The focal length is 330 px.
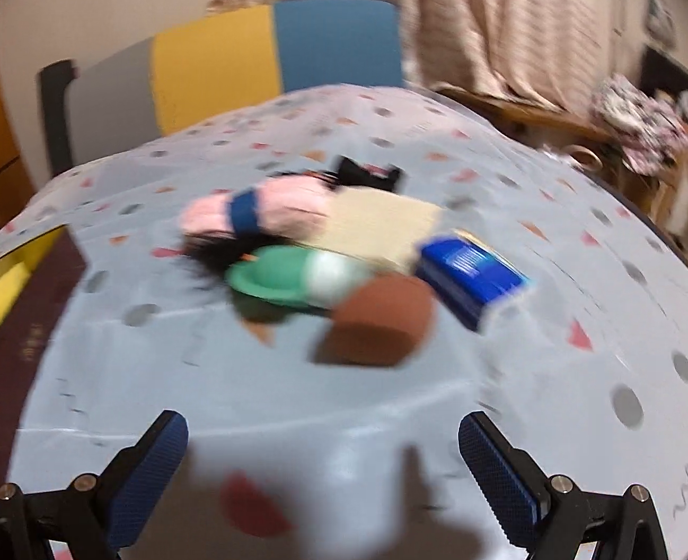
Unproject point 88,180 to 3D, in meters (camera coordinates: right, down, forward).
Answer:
(-0.516, -0.225, 0.497)

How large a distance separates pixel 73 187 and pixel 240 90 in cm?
54.1

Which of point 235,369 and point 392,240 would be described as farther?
point 392,240

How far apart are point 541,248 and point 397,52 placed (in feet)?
2.844

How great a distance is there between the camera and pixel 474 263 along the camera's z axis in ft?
0.675

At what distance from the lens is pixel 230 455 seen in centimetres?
13.4

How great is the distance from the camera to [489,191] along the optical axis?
33.0 cm

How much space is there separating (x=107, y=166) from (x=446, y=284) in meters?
0.680

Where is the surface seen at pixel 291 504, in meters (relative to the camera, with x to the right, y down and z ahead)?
(-0.022, 0.097, 0.116)

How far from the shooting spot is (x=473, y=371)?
16.9 centimetres

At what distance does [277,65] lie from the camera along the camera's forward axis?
0.785 m

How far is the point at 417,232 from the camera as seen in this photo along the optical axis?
232 millimetres

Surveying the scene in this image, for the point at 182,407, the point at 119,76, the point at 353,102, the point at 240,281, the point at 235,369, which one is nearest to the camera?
the point at 182,407

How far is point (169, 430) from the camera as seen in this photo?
85mm

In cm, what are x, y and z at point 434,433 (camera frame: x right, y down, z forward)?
(4.5, 7.3, 14.1)

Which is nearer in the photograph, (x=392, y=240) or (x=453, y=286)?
(x=453, y=286)

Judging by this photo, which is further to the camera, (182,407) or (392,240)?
(392,240)

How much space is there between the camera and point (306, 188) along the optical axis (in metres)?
0.248

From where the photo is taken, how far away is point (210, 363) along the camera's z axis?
0.179 m

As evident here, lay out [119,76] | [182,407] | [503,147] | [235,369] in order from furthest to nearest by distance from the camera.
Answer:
1. [119,76]
2. [503,147]
3. [235,369]
4. [182,407]

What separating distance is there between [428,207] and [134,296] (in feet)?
0.811

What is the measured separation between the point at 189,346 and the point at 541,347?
226mm

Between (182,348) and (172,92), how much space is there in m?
0.941
